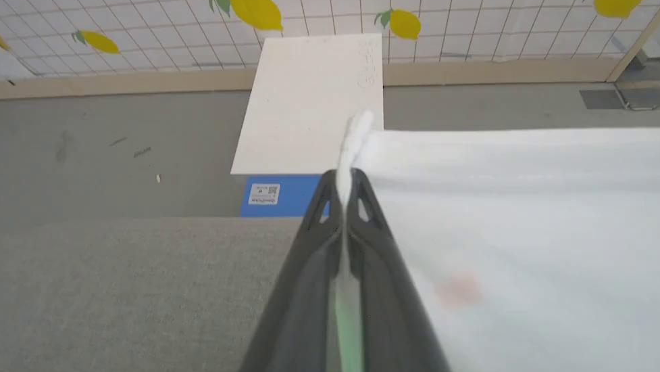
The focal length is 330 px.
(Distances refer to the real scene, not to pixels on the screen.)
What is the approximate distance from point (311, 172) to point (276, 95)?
0.544 ft

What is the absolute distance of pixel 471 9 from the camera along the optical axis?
537 millimetres

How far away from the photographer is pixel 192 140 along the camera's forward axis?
71.8 centimetres

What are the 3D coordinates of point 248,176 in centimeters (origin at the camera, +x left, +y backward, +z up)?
(11.8, -48.1, 1.4)

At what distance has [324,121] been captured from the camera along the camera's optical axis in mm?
512

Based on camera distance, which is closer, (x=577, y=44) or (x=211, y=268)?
(x=211, y=268)

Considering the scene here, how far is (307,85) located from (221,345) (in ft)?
1.500

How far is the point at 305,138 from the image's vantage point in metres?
0.501

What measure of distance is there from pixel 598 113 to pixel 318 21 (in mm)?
576

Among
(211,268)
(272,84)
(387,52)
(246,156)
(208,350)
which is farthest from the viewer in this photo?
(387,52)

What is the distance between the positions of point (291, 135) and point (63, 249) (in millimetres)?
332

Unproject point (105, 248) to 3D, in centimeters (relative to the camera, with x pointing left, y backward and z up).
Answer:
(14.4, -21.4, -4.0)

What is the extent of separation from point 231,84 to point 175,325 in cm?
65.1

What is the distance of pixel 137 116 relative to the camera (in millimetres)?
767

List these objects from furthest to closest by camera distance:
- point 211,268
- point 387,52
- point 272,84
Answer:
point 387,52, point 272,84, point 211,268

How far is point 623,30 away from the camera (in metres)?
0.547

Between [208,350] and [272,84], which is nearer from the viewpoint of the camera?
[208,350]

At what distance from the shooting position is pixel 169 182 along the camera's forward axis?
679mm

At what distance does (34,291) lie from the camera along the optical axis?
204 millimetres

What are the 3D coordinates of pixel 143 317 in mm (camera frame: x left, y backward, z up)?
(102, -185, -71)

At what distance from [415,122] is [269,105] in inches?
12.03

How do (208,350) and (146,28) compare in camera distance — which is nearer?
(208,350)

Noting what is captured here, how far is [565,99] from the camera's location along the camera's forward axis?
655mm
